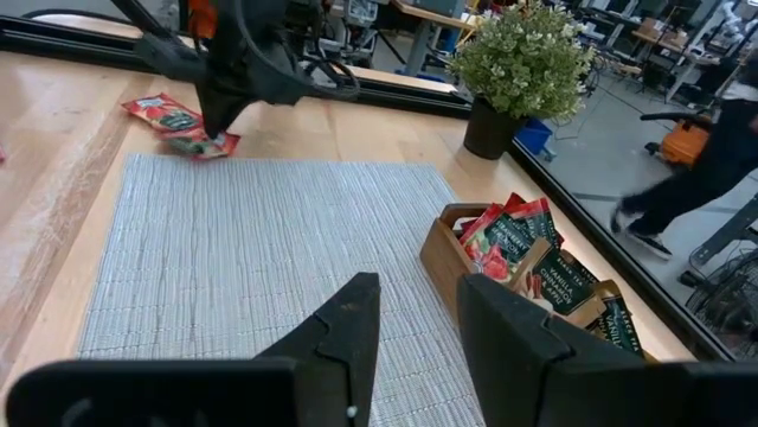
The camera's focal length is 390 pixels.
If the red tea packet at (199, 145) were stacked directly on top of the potted green plant at (520, 71), which way would the red tea packet at (199, 145) have to shift sideways in the image: left or right? -> right
Which direction, left or right, do you sweep the potted green plant at (520, 71) to get it farther from the gripper, as the camera sees it? -> right
If the photo were read like a map with north at the top, which of the red tea packet at (199, 145) or the potted green plant at (520, 71) would be further north? -> the potted green plant
If I poke the red tea packet at (199, 145) on its left side, will it slide toward the centre of the photo? -> yes
